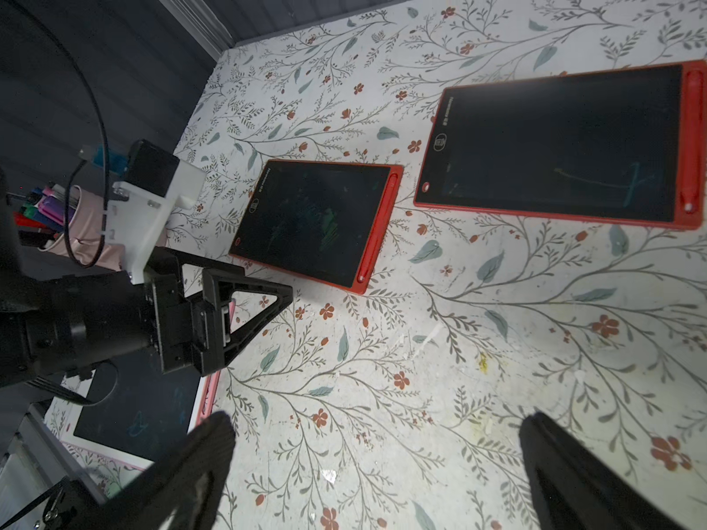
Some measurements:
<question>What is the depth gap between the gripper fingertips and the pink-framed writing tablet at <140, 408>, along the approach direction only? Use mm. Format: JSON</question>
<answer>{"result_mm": 195}</answer>
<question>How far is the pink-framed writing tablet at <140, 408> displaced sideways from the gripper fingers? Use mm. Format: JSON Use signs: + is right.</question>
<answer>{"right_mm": -311}</answer>
